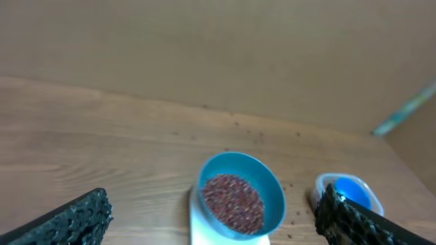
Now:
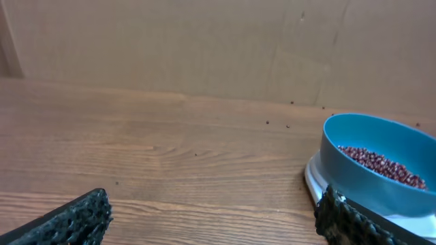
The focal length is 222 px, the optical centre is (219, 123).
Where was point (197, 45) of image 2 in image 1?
[113, 46]
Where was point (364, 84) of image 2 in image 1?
[267, 97]
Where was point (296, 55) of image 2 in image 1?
[211, 68]
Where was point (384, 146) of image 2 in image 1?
[251, 175]
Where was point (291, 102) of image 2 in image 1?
[204, 106]
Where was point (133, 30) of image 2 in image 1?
[32, 20]
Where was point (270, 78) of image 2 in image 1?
[187, 85]
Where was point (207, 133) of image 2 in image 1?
[115, 147]
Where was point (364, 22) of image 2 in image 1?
[272, 50]
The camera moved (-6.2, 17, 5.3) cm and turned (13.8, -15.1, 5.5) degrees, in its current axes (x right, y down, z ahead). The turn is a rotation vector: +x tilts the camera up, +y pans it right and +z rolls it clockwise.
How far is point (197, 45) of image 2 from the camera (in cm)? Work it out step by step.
Same point in image 1: (113, 46)
Lens distortion: small
Corrected for the turn = (113, 46) rotated by (-13.8, 15.1, -5.5) degrees = (178, 113)
Shift in y = 113 - 45 = 68 px
Pixels from centre = 113 - 123 = -10 px
Depth = (focal length · move down - pixels from centre · move ahead) / shift = (222 · 17 - (-10) · 5.3) / 68 = (3774 - (-53)) / 68 = 3827 / 68 = 56.3 cm
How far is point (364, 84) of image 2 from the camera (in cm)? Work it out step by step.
Same point in image 1: (267, 97)
Lens distortion: small
Corrected for the turn = (267, 97) rotated by (-13.8, 15.1, -5.5) degrees = (333, 143)
Shift in y = 143 - 84 = 59 px
Pixels from centre = 143 - 123 = 20 px
Depth = (focal length · move down - pixels from centre · move ahead) / shift = (222 · 17 - 20 · 5.3) / 59 = (3774 - 106) / 59 = 3668 / 59 = 62.2 cm
